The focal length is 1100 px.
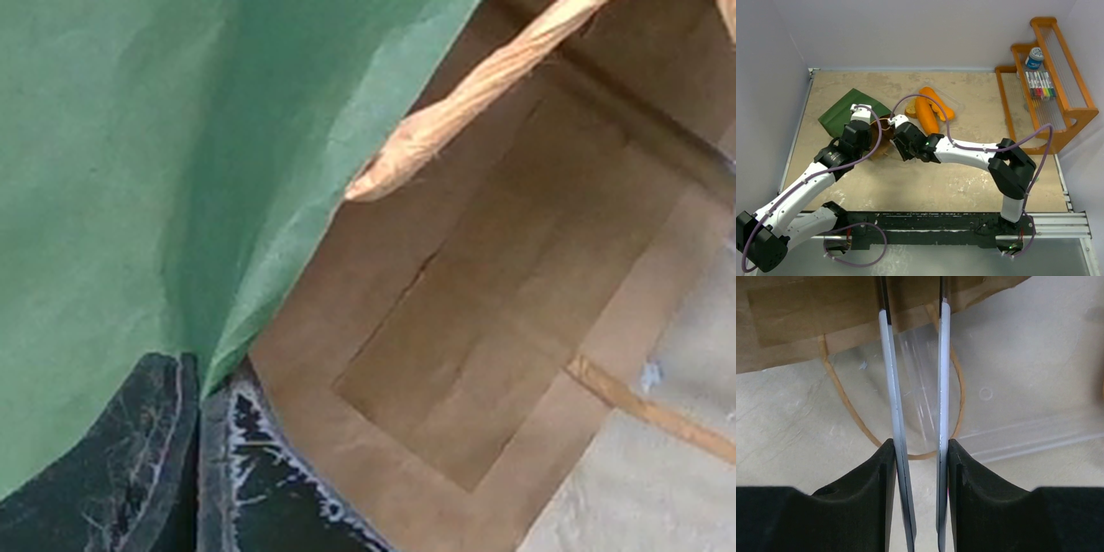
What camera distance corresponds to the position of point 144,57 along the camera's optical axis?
0.641 feet

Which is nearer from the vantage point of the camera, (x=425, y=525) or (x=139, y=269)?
(x=139, y=269)

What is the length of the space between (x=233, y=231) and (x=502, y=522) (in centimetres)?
15.0

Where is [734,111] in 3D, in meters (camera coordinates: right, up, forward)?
(0.086, 0.040, 0.269)

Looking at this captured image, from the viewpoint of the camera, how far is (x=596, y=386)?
0.899 ft

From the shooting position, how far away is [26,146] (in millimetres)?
199

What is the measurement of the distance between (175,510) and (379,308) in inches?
7.18

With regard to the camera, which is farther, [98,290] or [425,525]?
[425,525]

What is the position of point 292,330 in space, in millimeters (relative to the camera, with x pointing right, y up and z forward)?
(-19, -13, 274)

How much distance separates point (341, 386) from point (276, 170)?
14.5cm

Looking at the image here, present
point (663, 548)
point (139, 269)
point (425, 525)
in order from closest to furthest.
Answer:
point (139, 269)
point (425, 525)
point (663, 548)

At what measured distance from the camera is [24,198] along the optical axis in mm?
198

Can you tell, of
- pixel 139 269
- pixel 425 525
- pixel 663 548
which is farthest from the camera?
pixel 663 548

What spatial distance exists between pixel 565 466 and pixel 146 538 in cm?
19.9

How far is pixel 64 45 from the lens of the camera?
0.659 feet

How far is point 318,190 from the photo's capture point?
0.124m

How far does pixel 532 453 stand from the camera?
0.271m

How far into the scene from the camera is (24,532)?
0.084m

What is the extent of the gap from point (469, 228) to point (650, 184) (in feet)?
0.151

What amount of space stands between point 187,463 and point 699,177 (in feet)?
0.653

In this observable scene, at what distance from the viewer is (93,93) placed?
19.8 cm

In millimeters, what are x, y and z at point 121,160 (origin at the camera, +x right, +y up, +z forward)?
(-44, 21, 193)
